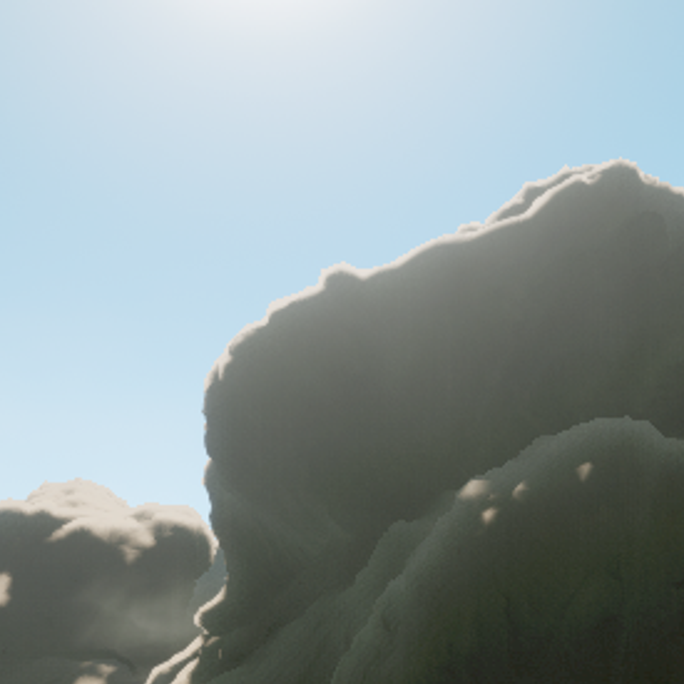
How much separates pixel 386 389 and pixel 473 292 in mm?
8816

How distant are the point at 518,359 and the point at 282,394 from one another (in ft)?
54.5

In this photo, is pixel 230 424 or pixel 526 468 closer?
pixel 526 468

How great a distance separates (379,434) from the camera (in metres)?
52.5

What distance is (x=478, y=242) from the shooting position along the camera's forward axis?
5233cm

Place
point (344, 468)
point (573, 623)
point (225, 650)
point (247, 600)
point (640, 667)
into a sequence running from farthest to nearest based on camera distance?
point (247, 600) → point (225, 650) → point (344, 468) → point (573, 623) → point (640, 667)

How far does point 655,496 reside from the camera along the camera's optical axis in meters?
29.8

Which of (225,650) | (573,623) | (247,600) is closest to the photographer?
(573,623)

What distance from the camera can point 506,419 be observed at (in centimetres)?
4787

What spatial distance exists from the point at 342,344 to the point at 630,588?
29846mm

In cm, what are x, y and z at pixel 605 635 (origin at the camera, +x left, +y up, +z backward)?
(-1030, -1150, -2874)

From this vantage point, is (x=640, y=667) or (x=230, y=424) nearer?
(x=640, y=667)

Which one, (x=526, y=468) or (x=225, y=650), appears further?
(x=225, y=650)

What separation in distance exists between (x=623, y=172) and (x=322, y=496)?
2983 cm

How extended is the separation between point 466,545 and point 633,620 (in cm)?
717

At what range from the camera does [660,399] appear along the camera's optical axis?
50120 mm

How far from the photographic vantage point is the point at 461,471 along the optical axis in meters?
49.5

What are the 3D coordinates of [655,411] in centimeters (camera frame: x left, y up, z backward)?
(-2052, -439, -4953)

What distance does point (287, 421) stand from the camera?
2168 inches

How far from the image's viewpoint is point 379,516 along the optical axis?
50.4 metres

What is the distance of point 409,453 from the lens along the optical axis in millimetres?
50250

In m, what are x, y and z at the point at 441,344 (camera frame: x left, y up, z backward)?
(-6.57, -0.29, -51.72)

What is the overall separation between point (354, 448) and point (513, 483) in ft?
76.0
